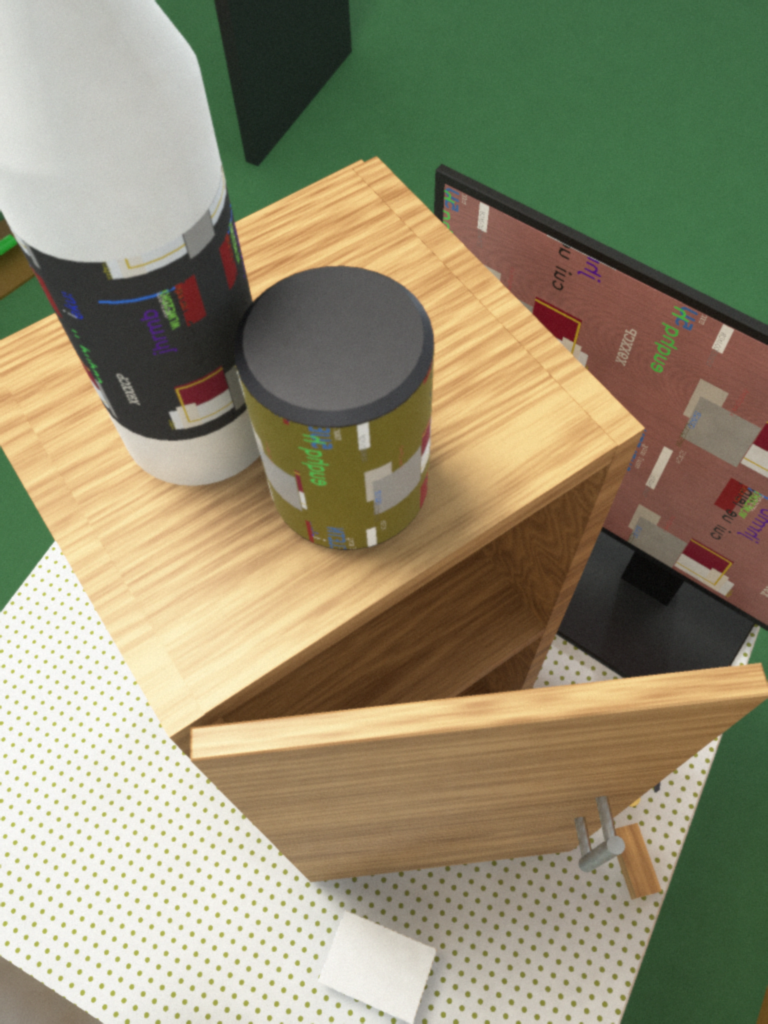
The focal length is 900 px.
[request] The can seen at column 340, row 402 vs point column 632, row 151: is the first one nearer the camera? Reply YES or NO.
[reply] YES
[request] Point column 94, row 81 vs the box seen at column 378, row 966: is the first one nearer the camera? Reply YES or NO.
[reply] YES
[request] Point column 719, row 288 vs the block seen at column 636, row 863: is the first one nearer the camera? Reply YES or NO.
[reply] NO
[request] The monitor seen at column 681, row 453 vs point column 655, row 666: is the first one nearer the camera? Reply YES or NO.
[reply] YES
[request] Point column 658, row 837 vs point column 314, row 167: is the first one nearer the camera? Reply YES or NO.
[reply] YES
[request] Say the depth of point column 415, row 1001.
[reply] Approx. 75.1cm
[request] I'm wondering how far the box seen at column 378, row 966 is from the block seen at column 636, row 863.
[reply] Approx. 24.7cm
